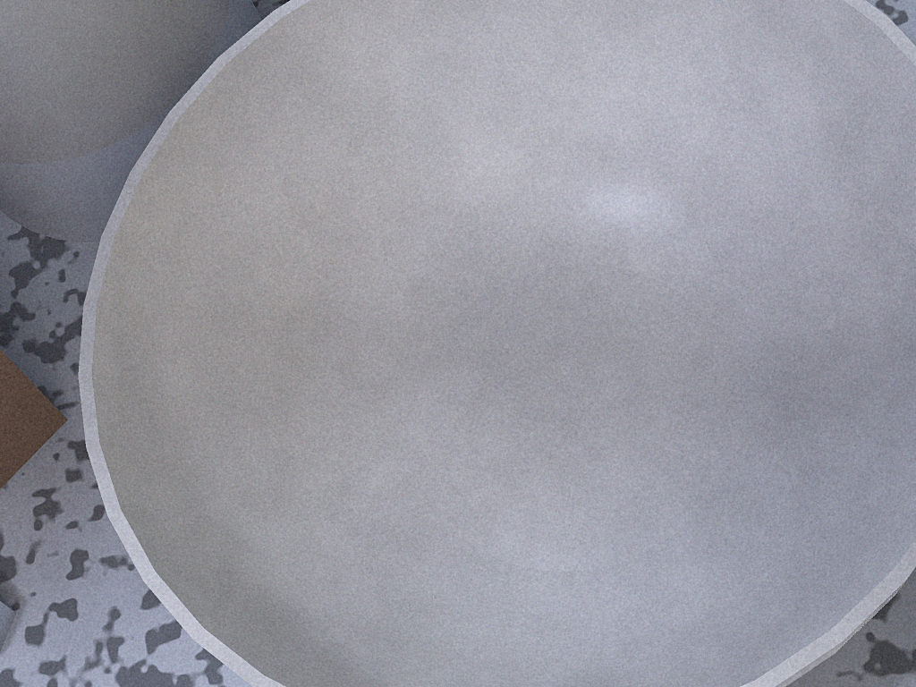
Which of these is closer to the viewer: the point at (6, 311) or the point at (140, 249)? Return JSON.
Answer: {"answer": "point at (140, 249)"}
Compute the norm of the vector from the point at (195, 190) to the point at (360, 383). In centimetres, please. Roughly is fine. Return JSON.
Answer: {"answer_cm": 6}
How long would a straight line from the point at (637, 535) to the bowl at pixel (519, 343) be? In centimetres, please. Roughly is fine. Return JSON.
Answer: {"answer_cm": 6}
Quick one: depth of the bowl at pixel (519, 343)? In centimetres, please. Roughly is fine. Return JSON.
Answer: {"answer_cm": 46}
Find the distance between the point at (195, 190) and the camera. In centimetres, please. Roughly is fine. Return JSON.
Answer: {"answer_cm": 44}
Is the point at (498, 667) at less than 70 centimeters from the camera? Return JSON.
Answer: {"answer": true}
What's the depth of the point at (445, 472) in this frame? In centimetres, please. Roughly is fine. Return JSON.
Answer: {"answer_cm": 45}
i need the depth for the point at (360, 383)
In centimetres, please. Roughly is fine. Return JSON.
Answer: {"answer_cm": 46}
